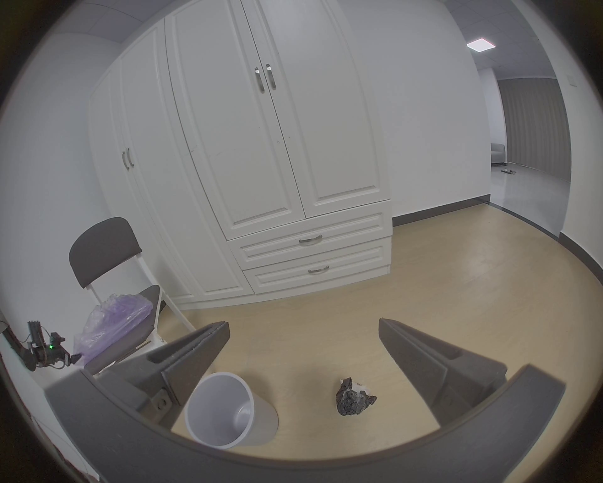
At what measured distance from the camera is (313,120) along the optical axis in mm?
528

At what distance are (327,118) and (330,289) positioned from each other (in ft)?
2.744

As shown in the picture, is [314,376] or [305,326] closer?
[314,376]

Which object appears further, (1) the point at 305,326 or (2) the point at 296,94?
(1) the point at 305,326

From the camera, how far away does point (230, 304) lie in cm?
97.1

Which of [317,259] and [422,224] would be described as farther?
[422,224]

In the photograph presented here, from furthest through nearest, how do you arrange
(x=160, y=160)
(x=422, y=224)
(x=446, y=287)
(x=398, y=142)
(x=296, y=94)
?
(x=422, y=224)
(x=398, y=142)
(x=446, y=287)
(x=160, y=160)
(x=296, y=94)

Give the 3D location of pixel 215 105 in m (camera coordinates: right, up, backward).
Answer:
(-0.343, 0.541, -0.478)

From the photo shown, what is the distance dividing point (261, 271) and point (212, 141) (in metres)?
0.651

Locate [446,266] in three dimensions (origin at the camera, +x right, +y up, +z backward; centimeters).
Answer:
(85.5, -14.5, -76.0)

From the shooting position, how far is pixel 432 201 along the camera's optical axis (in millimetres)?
1202

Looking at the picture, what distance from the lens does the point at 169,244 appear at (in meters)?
0.758

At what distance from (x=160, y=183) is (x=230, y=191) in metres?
0.388

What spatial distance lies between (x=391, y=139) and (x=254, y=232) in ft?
3.824

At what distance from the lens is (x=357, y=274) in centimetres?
86.2

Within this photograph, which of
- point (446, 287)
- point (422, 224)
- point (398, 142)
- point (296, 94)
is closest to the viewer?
point (296, 94)

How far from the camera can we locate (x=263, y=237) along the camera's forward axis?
0.743 metres

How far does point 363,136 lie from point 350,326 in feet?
2.630

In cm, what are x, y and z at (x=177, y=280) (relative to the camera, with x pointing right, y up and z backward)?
(-80.6, -25.3, -88.3)

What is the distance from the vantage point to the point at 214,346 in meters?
0.069

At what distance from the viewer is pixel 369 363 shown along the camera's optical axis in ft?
1.638

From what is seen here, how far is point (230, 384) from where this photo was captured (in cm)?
38.3

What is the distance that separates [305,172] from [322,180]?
0.076 metres
